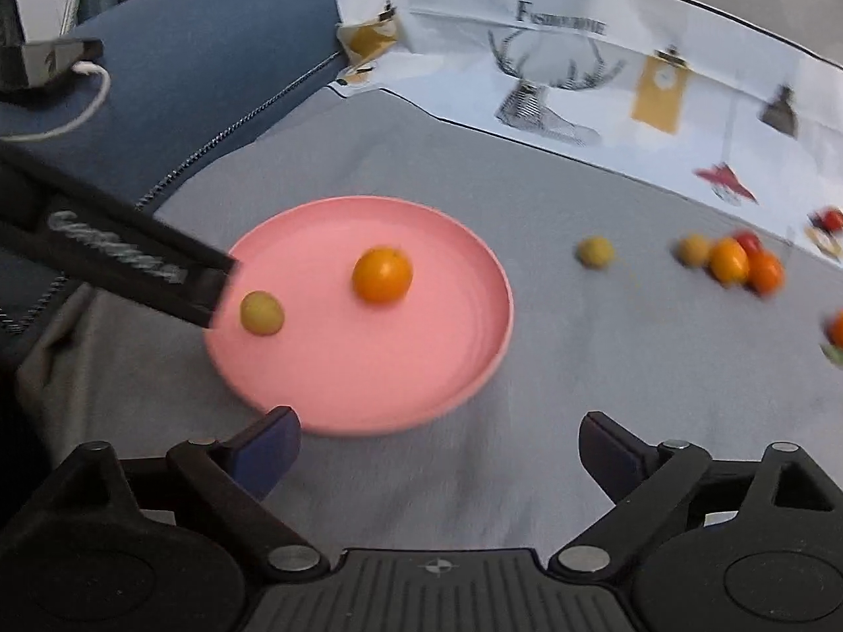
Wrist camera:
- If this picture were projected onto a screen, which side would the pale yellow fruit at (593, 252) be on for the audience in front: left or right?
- right
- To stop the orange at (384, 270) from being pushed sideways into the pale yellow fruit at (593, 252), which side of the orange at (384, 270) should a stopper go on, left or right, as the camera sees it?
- right
